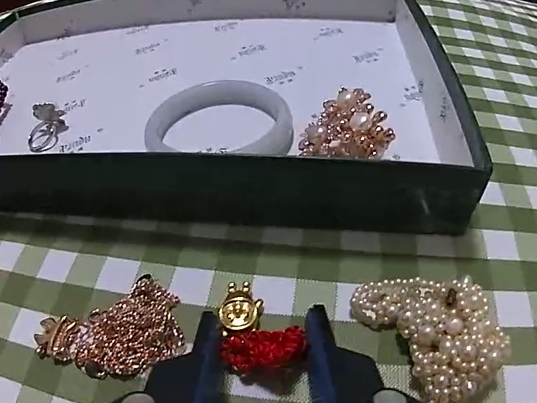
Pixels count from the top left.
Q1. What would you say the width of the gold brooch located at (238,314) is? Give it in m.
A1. Probably around 0.014 meters.

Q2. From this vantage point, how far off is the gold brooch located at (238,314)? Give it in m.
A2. It's 0.129 meters away.

